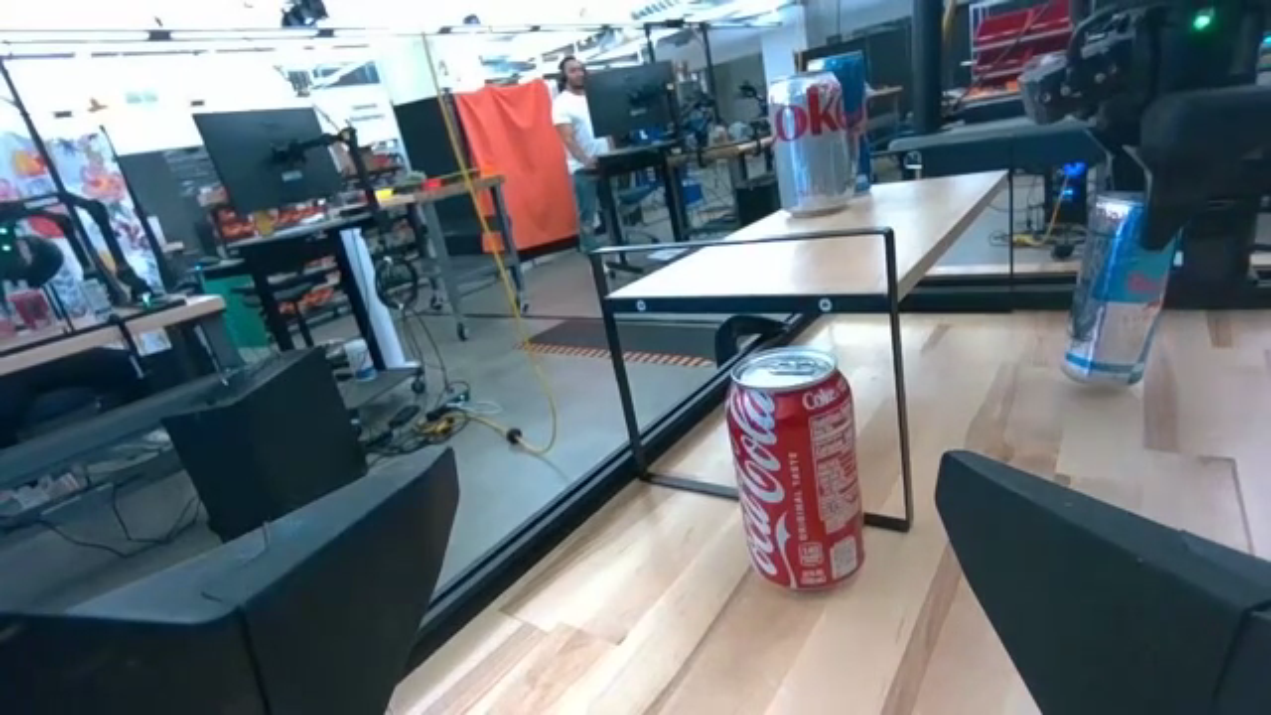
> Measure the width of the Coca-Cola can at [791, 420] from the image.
Around 6.0 centimeters.
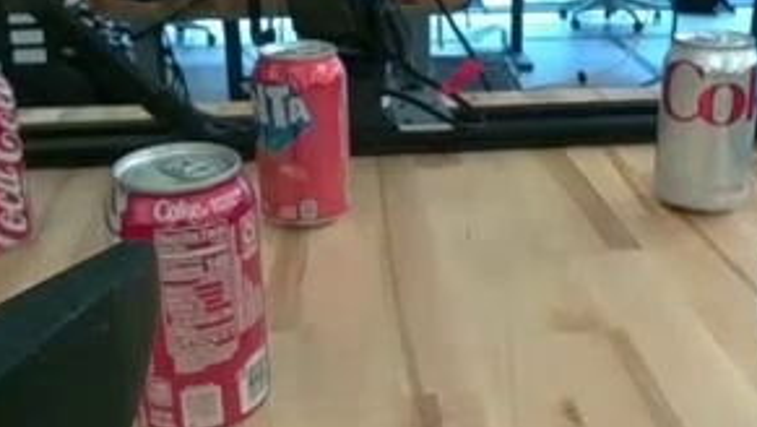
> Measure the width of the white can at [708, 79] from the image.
Around 6.5 centimeters.
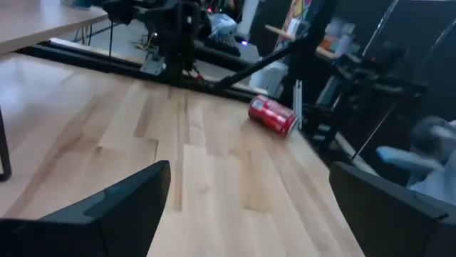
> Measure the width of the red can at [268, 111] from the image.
Around 6.5 centimeters.
